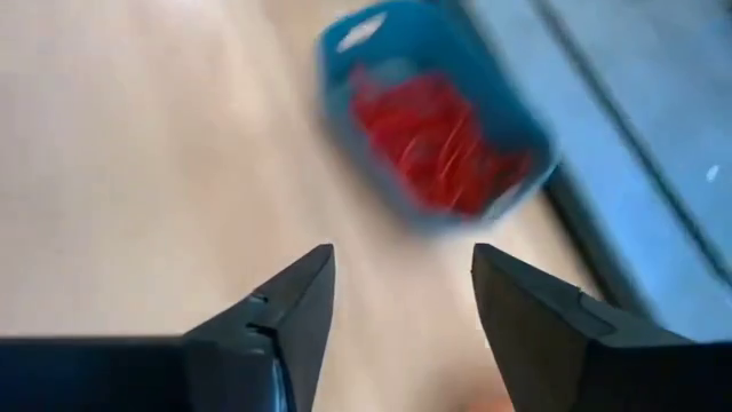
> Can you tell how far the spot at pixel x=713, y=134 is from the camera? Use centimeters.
~154.8 cm
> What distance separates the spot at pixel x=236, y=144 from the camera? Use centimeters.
~25.7 cm
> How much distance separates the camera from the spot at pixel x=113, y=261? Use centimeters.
~22.0 cm
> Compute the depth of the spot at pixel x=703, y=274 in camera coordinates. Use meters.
~1.322 m
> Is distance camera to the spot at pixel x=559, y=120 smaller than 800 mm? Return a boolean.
false
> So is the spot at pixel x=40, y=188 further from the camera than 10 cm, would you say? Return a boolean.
true
